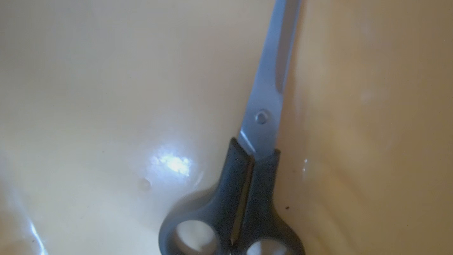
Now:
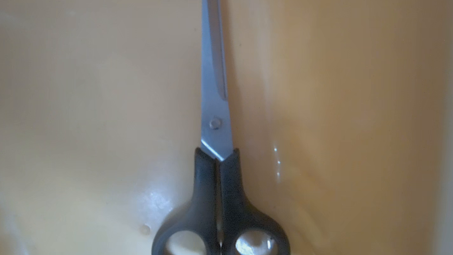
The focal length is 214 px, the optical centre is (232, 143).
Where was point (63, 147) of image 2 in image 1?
[76, 98]
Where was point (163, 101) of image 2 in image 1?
[185, 50]
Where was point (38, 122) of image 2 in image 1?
[50, 69]
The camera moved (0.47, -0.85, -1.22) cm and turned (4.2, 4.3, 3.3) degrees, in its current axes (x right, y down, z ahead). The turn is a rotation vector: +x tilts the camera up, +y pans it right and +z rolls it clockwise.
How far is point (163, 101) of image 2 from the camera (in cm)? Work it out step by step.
Match in image 1: (185, 50)
Lens distortion: small, but non-square pixels can throw off triangulation
Estimated depth ≈ 9.3 cm
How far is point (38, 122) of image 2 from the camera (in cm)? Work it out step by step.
Match in image 1: (50, 69)
Lens distortion: small, but non-square pixels can throw off triangulation
Estimated depth ≈ 9.4 cm
